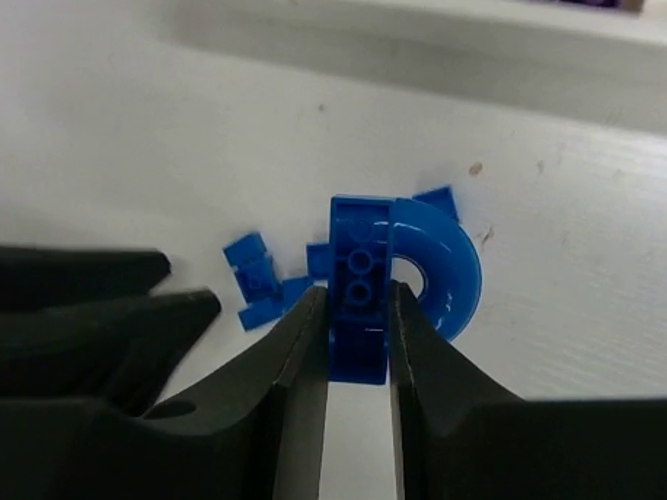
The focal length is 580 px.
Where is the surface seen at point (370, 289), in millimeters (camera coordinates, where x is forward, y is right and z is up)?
(141, 9, -9)

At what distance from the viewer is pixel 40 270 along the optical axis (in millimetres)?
201

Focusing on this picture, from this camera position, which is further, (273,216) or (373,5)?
(273,216)

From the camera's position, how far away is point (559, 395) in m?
0.215

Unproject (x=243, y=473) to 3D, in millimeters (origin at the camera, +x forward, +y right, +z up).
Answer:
(72, -11, -27)

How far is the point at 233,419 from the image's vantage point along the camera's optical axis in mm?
71

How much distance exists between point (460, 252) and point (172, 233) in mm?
157

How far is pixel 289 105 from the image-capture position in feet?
0.810

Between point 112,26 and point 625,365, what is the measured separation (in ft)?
0.880

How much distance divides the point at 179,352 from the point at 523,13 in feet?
0.524

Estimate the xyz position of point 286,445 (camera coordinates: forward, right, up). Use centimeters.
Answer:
(9.9, -0.8, -3.3)

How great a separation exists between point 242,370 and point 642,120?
179 millimetres

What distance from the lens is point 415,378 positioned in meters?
0.088

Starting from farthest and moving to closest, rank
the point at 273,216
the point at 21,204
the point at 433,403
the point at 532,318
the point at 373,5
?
1. the point at 21,204
2. the point at 273,216
3. the point at 532,318
4. the point at 373,5
5. the point at 433,403

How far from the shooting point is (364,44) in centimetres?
23.4

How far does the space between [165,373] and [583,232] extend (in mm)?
161

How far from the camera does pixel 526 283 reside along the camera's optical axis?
0.713 feet

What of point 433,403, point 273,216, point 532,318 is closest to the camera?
point 433,403

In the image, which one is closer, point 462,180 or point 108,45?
point 462,180

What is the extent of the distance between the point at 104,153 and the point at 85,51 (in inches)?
2.00

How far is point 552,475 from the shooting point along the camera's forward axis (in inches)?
1.27

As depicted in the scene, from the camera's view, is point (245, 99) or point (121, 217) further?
point (121, 217)

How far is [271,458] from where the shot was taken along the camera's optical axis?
3.45 inches
